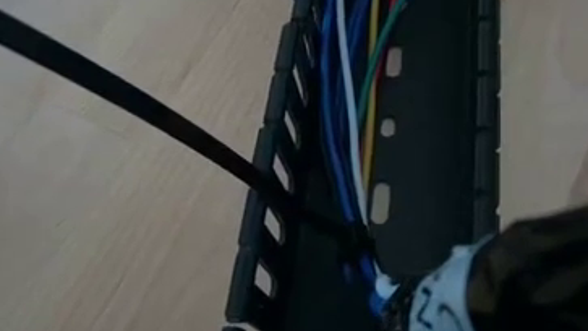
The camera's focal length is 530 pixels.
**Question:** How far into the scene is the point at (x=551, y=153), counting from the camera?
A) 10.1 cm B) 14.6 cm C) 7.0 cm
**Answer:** B) 14.6 cm

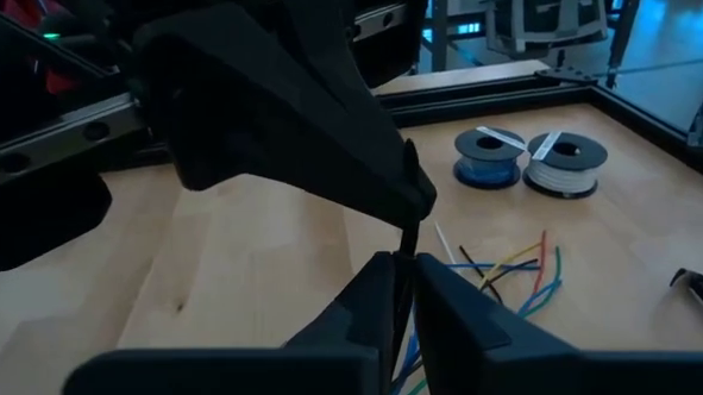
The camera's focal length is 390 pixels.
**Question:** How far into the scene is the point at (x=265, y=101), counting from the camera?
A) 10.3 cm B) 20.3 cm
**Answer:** A) 10.3 cm

